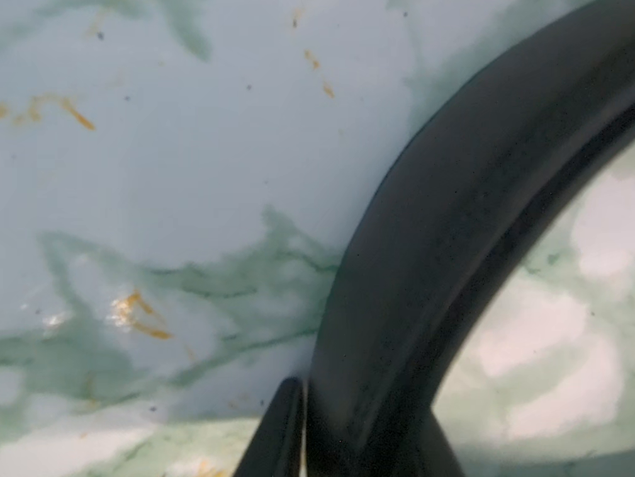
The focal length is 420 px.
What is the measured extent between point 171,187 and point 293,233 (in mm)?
25

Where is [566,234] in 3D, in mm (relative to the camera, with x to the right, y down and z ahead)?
(59, -1, 99)

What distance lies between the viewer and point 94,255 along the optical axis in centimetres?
8.1

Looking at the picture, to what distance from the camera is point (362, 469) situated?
2.78 inches

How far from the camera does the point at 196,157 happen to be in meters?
0.08

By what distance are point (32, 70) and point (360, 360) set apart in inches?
2.66

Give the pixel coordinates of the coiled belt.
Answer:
[564,119]

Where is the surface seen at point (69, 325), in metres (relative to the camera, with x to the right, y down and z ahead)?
(-0.047, 0.014, 0.086)

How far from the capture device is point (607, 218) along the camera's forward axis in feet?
0.33

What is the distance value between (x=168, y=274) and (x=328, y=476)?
0.04 meters

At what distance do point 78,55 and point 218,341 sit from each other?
0.06 metres

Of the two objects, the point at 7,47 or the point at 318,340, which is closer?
the point at 7,47

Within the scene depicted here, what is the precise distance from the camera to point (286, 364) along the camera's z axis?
0.326ft

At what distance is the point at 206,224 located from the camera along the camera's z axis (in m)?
0.08

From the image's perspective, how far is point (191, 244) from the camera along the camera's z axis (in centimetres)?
8.3

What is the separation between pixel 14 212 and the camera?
0.07 meters

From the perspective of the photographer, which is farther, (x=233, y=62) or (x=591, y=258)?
(x=591, y=258)

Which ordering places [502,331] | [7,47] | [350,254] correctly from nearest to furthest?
[7,47] → [350,254] → [502,331]
